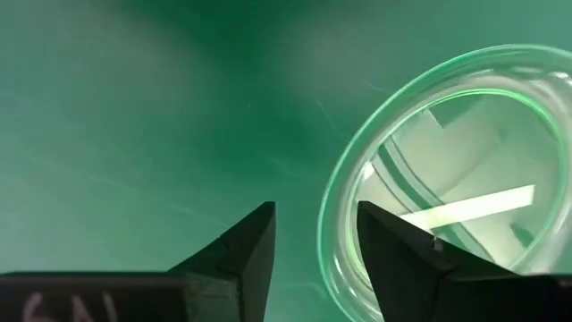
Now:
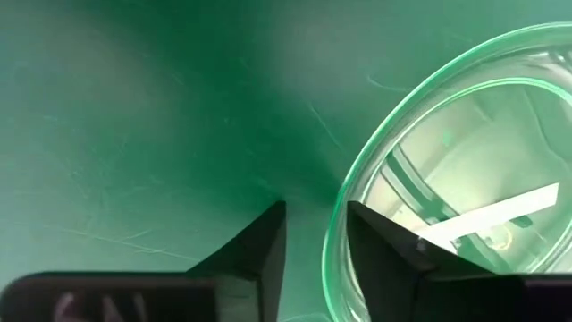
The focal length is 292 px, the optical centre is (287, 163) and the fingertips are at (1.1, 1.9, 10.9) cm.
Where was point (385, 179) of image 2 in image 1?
[373, 166]
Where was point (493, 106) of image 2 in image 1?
[472, 112]
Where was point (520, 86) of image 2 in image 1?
[497, 96]
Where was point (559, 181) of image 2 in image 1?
[534, 183]
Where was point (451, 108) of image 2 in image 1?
[434, 111]
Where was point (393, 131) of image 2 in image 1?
[383, 125]
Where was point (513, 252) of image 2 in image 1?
[496, 242]
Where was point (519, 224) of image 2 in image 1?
[500, 218]
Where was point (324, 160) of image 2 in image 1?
[326, 147]
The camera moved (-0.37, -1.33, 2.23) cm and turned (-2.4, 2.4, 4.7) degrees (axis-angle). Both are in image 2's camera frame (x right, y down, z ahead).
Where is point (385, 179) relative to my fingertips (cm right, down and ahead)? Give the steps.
Same point in image 1: (373, 166)
Lens distortion: small
Corrected for the turn = (373, 166) rotated by (2.4, -2.4, -4.7) degrees = (359, 147)
Disparity in y = 147 - 179 = -32 px
Pixels from centre = 147 - 163 = -16 px
Depth = (focal length · move down - pixels from centre · move ahead) / disparity = (292 · (-1.33) - (-16) · 2.23) / (-32) = (-388.36 - (-35.68)) / (-32) = -352.68 / (-32) = 11.0 cm
Right of the camera = (x - centre x) · depth / focal length = (385 - 287) · 11.0 / 292 = 3.7 cm
Down from the camera = (y - centre y) · depth / focal length = (179 - 163) · 11.0 / 292 = 0.6 cm
Offset = (right, down, depth) - fingertips = (3.7, 0.6, 11.0) - (1.1, 1.9, 10.9) = (2.6, -1.3, 0.1) cm
Is that point where the fingertips would close? maybe
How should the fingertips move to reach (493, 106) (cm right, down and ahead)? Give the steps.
Same point in image 1: (472, 112)
Lens distortion: small
Corrected for the turn = (472, 112) rotated by (2.4, -2.4, -4.7) degrees = (452, 86)
Disparity in x = 452 - 493 = -41 px
Pixels from centre = 452 - 287 = 165 px
Depth = (focal length · move right - pixels from centre · move ahead) / disparity = (292 · (-0.37) - 165 · 2.23) / (-41) = (-108.04 - 367.95) / (-41) = -475.99 / (-41) = 11.6 cm
Right of the camera = (x - centre x) · depth / focal length = (493 - 287) · 11.6 / 292 = 8.2 cm
Down from the camera = (y - centre y) · depth / focal length = (106 - 163) · 11.6 / 292 = -2.3 cm
Offset = (right, down, depth) - fingertips = (8.2, -2.3, 11.6) - (1.1, 1.9, 10.9) = (7.1, -4.2, 0.7) cm
Is that point where the fingertips would close? no
